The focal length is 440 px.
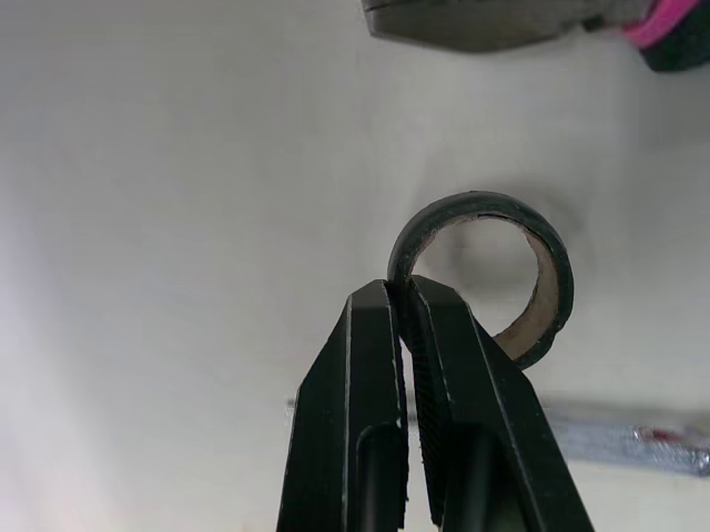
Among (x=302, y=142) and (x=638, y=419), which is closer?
(x=302, y=142)

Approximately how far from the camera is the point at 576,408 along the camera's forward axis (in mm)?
125

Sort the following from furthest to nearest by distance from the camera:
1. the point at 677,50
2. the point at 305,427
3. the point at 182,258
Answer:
the point at 182,258 > the point at 677,50 > the point at 305,427

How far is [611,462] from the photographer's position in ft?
0.436

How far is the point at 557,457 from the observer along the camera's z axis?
0.057 metres

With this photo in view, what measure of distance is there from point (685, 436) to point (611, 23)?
119mm

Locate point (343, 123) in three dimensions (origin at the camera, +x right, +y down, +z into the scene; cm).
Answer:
(-0.3, -3.4, 10.3)

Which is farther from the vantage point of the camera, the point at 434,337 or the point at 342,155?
the point at 342,155

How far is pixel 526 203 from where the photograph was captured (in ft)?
0.348

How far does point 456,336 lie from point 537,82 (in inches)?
2.54

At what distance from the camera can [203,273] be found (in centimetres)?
11.8

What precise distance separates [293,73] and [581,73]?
6.5 cm

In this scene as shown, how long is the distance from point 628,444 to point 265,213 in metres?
0.127

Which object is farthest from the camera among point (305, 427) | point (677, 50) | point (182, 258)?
point (182, 258)

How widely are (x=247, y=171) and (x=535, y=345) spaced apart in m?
0.080

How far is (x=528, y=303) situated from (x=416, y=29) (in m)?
0.071

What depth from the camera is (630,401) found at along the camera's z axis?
0.125 metres

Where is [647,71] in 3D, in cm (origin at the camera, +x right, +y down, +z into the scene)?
(6.5, -4.3, 9.6)

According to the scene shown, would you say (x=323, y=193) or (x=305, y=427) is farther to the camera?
(x=323, y=193)

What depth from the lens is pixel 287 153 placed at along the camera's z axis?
106 millimetres

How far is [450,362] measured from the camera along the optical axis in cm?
6.7

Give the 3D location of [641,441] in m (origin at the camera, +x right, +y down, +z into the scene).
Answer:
(0.087, 0.053, 0.130)

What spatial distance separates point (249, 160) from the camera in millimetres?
107
